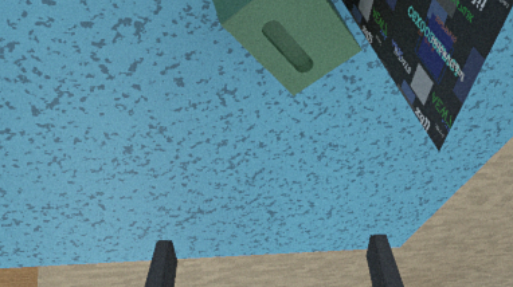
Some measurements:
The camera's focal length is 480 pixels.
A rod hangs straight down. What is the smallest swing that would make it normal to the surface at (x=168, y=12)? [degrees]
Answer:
0°.
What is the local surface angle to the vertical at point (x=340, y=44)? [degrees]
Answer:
90°.
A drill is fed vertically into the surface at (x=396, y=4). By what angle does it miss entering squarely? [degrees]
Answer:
90°.
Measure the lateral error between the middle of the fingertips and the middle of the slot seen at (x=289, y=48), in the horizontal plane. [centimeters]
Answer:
4 cm.
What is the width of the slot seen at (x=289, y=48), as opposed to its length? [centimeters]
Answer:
1 cm.
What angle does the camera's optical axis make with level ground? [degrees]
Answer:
38°.
